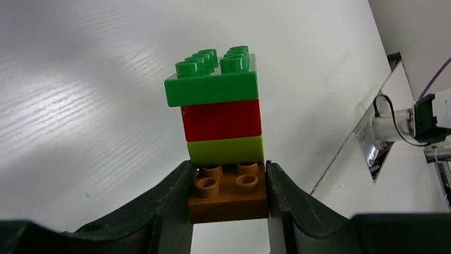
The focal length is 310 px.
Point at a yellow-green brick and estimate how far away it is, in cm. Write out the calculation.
Pixel: (238, 150)
Endpoints: (189, 155), (262, 149)
Size in the image = √((262 - 189)² + (155 - 149)²) = 73 px
True size ≈ 3.1 cm
Distance = focal length × true size / size in the image = 310 × 3.1 / 73 = 13.2 cm
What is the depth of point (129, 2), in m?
0.319
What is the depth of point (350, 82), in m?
0.654
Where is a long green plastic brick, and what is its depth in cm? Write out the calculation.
Pixel: (218, 87)
Endpoints: (165, 86), (256, 76)
Size in the image = √((256 - 165)² + (86 - 76)²) = 92 px
True size ≈ 3.1 cm
Distance = focal length × true size / size in the image = 310 × 3.1 / 92 = 10.4 cm
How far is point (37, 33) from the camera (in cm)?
25.6
